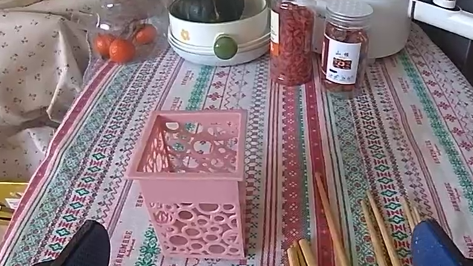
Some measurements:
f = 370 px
If someone said the orange located at [119, 52] is to the right of the squash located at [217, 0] in this photo, would they be wrong?
yes
Suppose this photo were printed on window glass so it reads correctly from indoors. Seen from outdoors, is the squash to the right or left of the orange located at [119, 52]?
left
